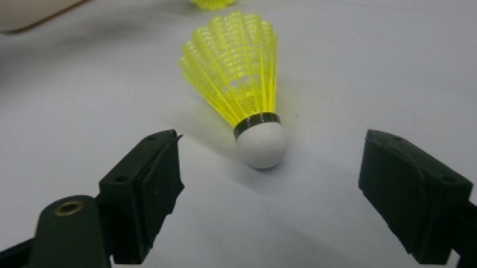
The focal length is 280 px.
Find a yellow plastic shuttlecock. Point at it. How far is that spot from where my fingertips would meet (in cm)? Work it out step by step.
Where the fingertips would meet: at (270, 156), depth ≈ 11.2 cm
Yellow plastic shuttlecock: at (228, 60), depth ≈ 15.1 cm
Forward = object depth - fingertip depth = 15.1 - 11.2 = 3.9 cm
Right of the fingertips ≈ -1.9 cm
Down from the fingertips ≈ -5.0 cm
Distance = sqrt(forward^2 + right^2 + down^2) = sqrt(3.9^2 + (-1.9)^2 + (-5.0)^2) = 6.6 cm
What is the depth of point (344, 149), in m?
0.15
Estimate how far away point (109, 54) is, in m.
0.27
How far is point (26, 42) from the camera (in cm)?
31.1
